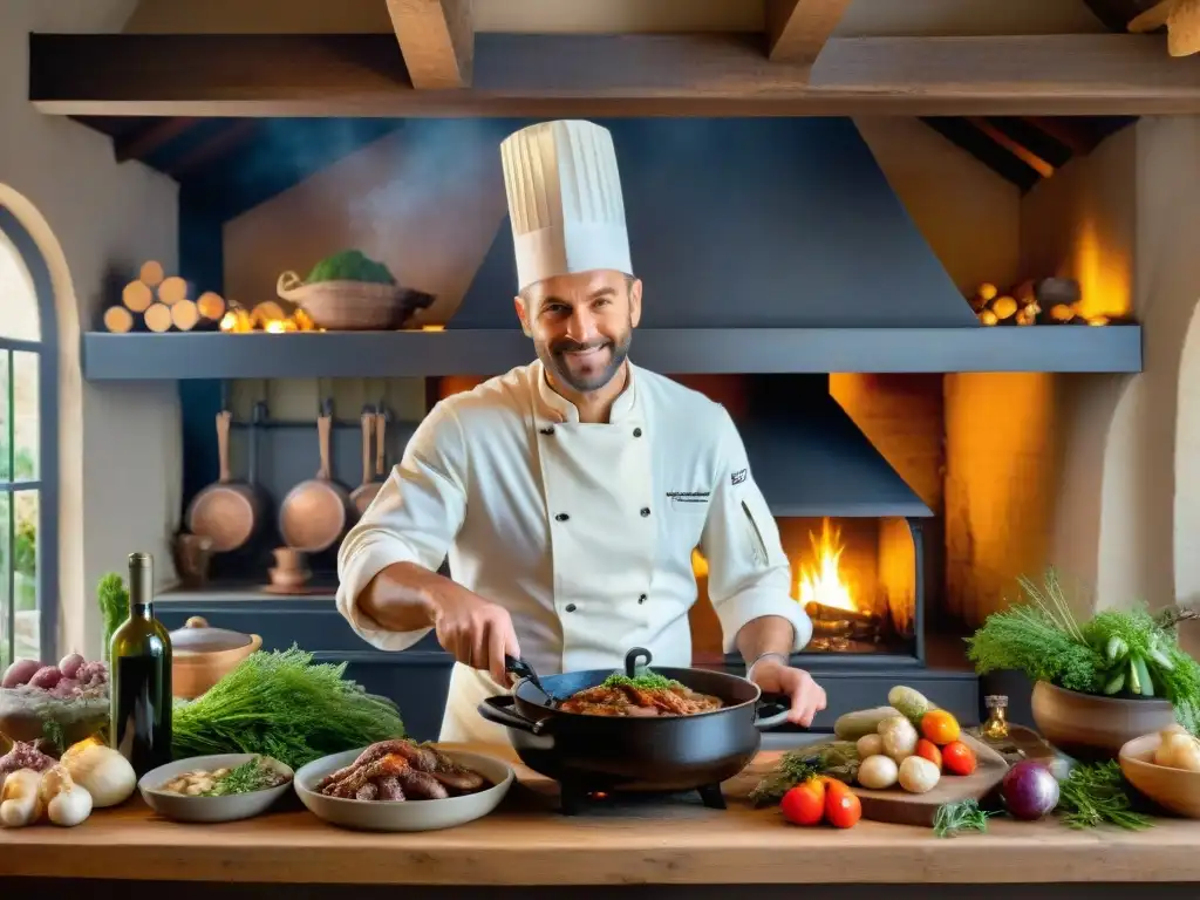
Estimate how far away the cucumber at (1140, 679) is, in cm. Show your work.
Endpoints: (1141, 656), (1141, 695)
Actual size ≈ 6.1 cm
Apparent size = 695 - 656 = 39 px
Focal length ≈ 1110 px
Distance from the camera = focal length × actual size / apparent size = 1110 × 6.1 / 39 = 173.6 cm
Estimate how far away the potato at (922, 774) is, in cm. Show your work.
Endpoints: (898, 774), (941, 774)
Actual size ≈ 5.9 cm
Apparent size = 941 - 898 = 43 px
Distance from the camera = focal length × actual size / apparent size = 1110 × 5.9 / 43 = 152.3 cm
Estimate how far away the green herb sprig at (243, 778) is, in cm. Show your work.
Endpoints: (207, 792), (290, 776)
Actual size ≈ 12.2 cm
Apparent size = √((290 - 207)² + (792 - 776)²) = 85 px
Distance from the camera = focal length × actual size / apparent size = 1110 × 12.2 / 85 = 159.3 cm
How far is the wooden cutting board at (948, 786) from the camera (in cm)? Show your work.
Endpoints: (868, 819), (998, 752)
Actual size ≈ 20.2 cm
Apparent size = √((998 - 868)² + (819 - 752)²) = 146 px
Distance from the camera = focal length × actual size / apparent size = 1110 × 20.2 / 146 = 153.6 cm
